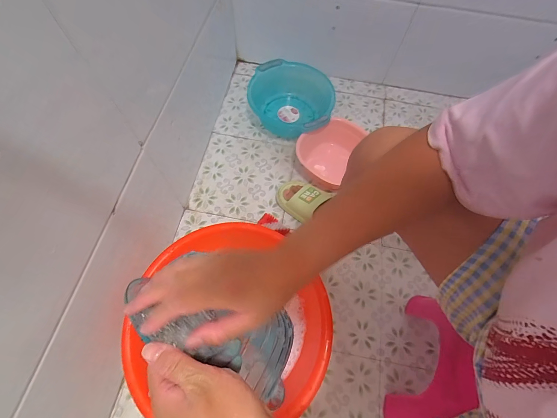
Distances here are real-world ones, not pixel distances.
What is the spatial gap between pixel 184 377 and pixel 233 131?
0.89 meters

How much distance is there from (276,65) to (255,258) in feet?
3.06

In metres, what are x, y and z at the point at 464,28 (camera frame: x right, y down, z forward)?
(0.602, -0.582, 0.866)

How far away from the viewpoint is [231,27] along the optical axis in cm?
113.1

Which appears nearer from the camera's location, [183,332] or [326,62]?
[183,332]

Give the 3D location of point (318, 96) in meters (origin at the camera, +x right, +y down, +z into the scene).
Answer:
(0.159, -0.442, 1.052)

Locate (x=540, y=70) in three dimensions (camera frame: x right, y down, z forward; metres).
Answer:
(0.191, -0.101, 0.195)

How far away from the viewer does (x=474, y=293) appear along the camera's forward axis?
1.171 ft

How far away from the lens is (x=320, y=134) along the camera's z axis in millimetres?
872

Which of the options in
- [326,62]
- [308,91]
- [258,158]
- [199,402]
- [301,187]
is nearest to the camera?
[199,402]

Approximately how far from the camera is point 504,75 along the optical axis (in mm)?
999

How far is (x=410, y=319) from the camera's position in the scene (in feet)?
2.40

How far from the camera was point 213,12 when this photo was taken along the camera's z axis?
101.7 centimetres

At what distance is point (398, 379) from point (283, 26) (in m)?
1.29

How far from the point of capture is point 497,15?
32.30 inches

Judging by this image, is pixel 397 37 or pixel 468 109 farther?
pixel 397 37

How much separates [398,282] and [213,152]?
720 millimetres

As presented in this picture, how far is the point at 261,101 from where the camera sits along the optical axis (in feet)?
3.35

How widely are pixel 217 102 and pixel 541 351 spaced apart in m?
1.08

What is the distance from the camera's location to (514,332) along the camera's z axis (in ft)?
0.69

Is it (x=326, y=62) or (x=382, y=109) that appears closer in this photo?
(x=382, y=109)

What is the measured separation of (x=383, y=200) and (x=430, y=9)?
0.88 m

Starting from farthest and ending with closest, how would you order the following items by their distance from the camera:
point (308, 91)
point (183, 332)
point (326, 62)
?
1. point (326, 62)
2. point (308, 91)
3. point (183, 332)
